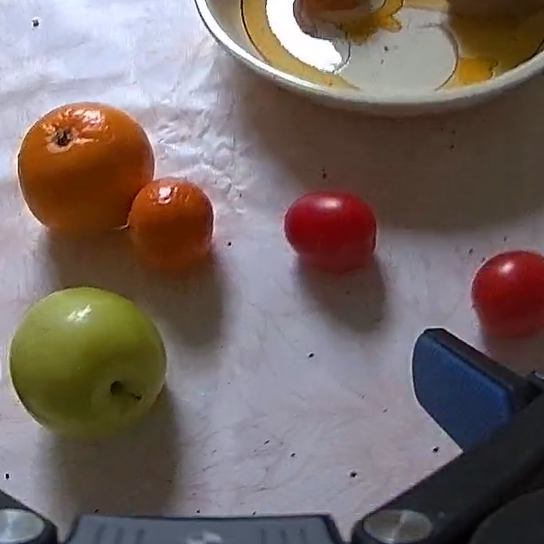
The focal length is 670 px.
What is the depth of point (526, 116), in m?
0.269
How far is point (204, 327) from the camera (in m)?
0.254
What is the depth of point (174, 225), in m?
0.251
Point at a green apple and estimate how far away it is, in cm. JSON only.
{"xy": [85, 355], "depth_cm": 21.1}
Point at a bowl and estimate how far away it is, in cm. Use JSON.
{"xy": [391, 55], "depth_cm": 29.9}
